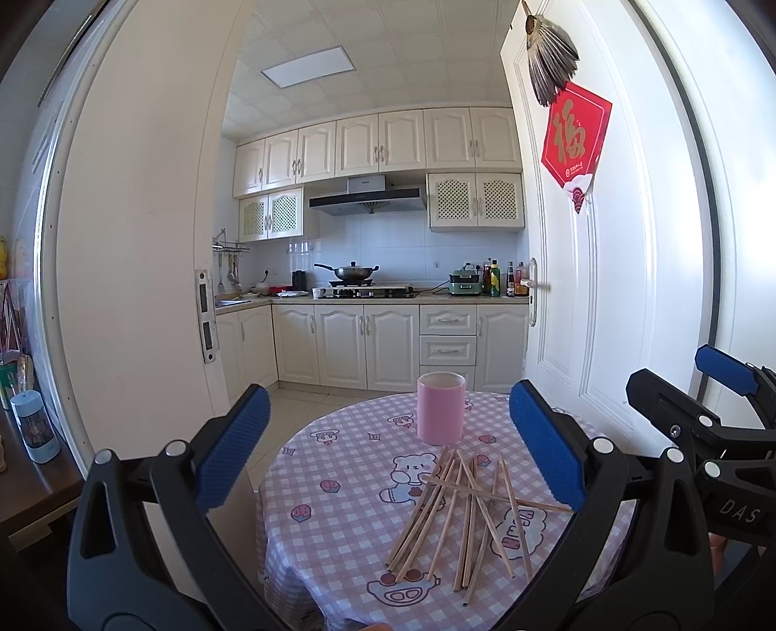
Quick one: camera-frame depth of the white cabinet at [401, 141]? 212.1 centimetres.
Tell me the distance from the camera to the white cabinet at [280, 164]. 236.2 centimetres.
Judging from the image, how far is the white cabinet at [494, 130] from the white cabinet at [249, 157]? 221.5 centimetres.
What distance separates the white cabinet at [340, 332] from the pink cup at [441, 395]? 183.8 centimetres.
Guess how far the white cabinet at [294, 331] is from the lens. 230.6 centimetres.
